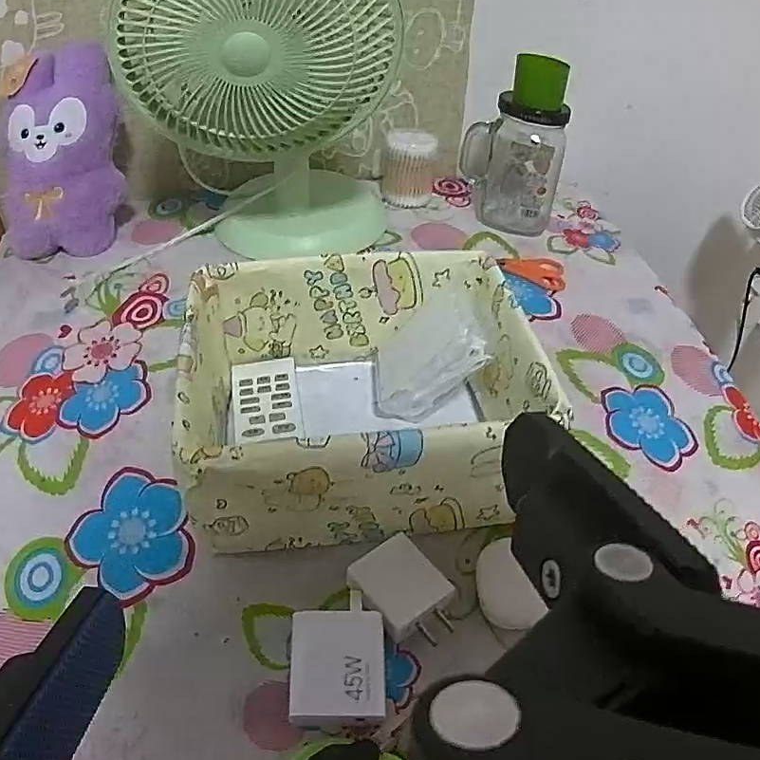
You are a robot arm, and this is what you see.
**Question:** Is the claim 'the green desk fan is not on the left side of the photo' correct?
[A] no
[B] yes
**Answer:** A

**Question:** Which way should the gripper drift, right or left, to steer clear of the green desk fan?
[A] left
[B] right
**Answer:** B

